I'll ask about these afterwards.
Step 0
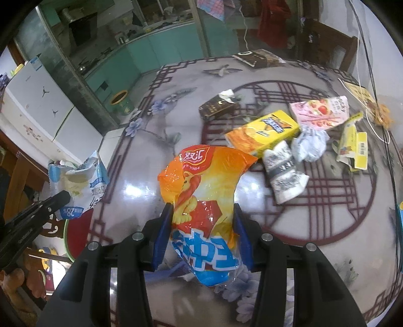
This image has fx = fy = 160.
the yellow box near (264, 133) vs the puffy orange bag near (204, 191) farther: The yellow box
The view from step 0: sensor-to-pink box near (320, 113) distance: 228 mm
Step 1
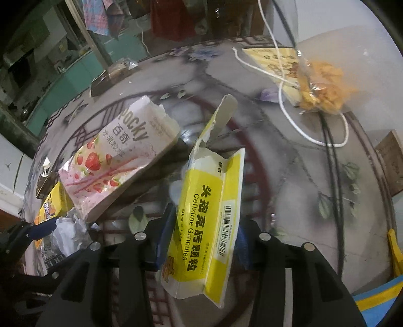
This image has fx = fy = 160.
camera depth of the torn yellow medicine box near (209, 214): 108 mm
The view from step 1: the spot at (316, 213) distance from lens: 121 mm
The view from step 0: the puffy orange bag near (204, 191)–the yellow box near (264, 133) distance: 187 mm
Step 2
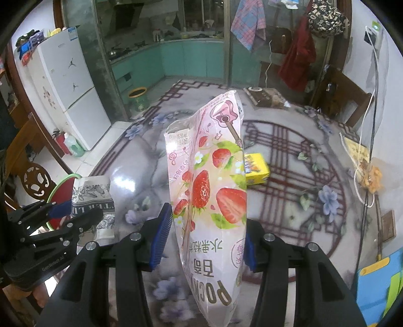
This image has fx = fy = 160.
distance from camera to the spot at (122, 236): 254 mm
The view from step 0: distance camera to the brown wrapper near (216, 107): 309 mm
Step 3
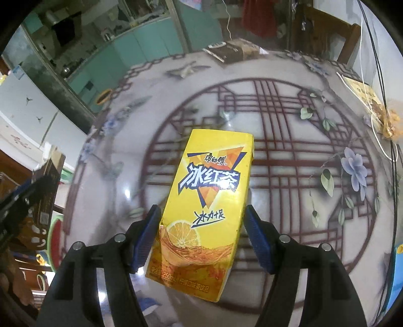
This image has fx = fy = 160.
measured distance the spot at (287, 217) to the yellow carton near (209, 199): 131 mm
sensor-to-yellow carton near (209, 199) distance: 107 mm
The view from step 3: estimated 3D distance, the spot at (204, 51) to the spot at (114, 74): 2295 mm
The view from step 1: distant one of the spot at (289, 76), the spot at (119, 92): The spot at (119, 92)
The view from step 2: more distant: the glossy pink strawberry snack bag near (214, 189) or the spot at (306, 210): The spot at (306, 210)
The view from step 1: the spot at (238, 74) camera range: 231 mm
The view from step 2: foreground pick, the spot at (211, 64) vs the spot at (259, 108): The spot at (259, 108)
